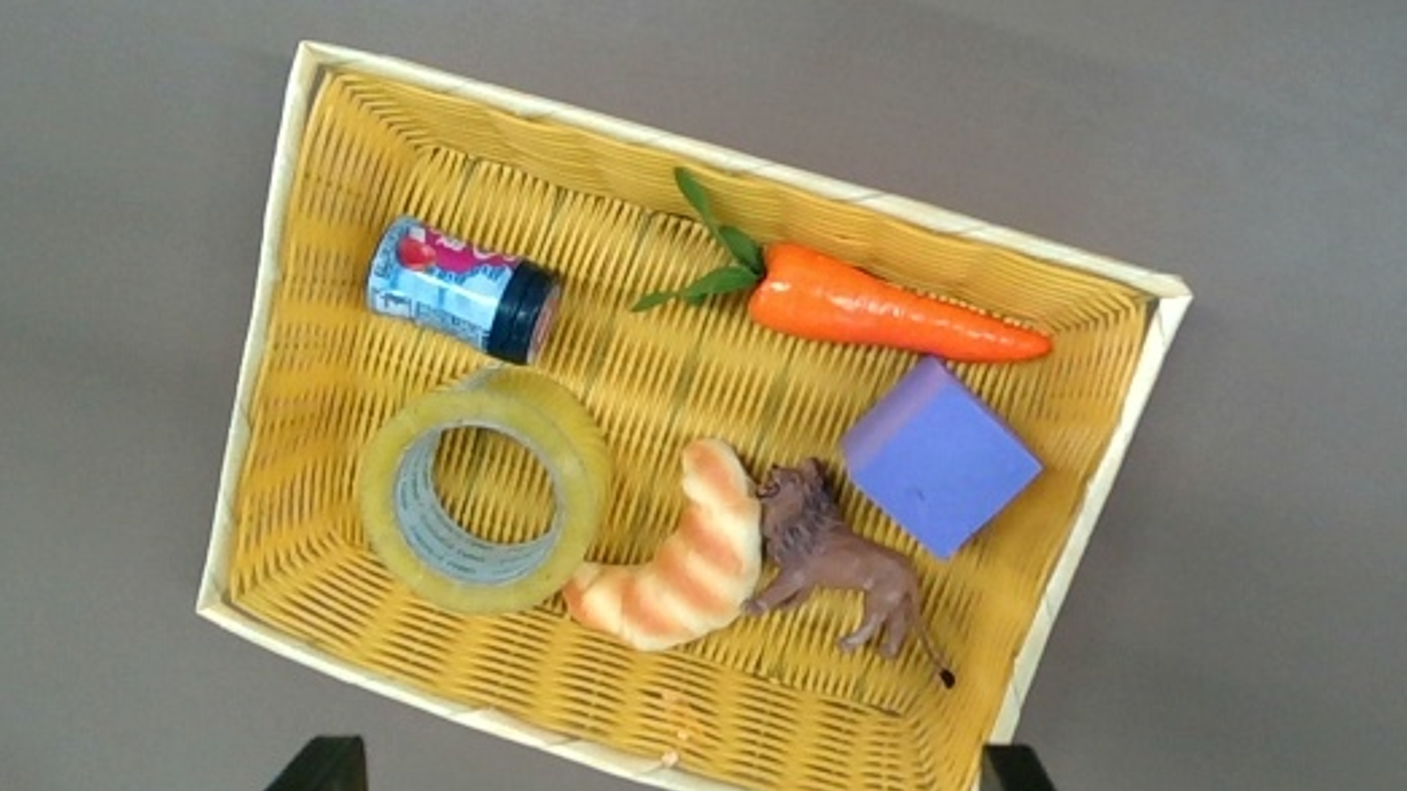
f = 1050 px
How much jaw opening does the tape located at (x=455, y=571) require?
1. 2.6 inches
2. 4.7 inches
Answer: 2
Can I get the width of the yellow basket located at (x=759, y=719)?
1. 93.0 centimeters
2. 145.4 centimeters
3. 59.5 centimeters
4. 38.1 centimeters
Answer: 4
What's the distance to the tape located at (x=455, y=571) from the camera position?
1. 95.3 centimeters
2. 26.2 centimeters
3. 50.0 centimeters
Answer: 3
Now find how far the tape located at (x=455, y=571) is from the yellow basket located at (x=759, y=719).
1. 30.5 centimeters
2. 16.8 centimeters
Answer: 2
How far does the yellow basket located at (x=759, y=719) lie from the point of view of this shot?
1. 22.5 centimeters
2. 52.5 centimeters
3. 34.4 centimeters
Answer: 2
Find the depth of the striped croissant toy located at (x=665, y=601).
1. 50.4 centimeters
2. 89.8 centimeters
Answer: 1
